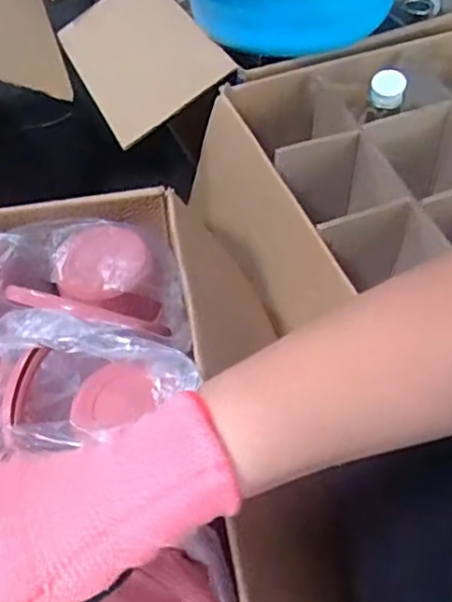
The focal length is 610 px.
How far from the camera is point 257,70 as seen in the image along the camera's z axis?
904 millimetres

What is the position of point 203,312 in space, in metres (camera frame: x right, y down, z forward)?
(-0.021, 0.010, 0.563)

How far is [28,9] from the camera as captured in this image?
3.580 ft

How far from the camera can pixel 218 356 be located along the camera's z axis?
530mm

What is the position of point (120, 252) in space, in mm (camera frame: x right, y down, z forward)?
(-106, -49, 606)

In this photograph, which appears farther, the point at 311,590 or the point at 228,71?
the point at 228,71

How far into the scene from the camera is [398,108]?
2.828 feet

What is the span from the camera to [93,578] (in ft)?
0.634

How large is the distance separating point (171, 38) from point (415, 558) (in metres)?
0.854

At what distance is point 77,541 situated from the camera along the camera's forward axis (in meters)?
0.191

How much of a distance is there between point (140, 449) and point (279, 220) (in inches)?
21.27

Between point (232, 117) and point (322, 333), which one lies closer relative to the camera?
point (322, 333)

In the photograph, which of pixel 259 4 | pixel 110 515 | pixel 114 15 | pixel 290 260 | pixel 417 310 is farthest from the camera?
pixel 114 15

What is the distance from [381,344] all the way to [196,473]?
0.085 metres

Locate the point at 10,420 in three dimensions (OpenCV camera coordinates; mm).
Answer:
(-176, 98, 495)

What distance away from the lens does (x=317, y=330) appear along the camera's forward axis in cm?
24.3

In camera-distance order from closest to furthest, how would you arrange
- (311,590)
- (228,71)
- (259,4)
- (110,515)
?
(110,515) < (311,590) < (259,4) < (228,71)

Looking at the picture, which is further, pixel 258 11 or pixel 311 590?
pixel 258 11

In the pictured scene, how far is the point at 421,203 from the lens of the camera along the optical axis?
71.3 cm

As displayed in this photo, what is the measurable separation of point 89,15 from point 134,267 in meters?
0.737

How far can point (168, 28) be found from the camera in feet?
3.338

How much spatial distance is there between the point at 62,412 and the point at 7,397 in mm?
54

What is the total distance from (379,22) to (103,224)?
58.6 centimetres
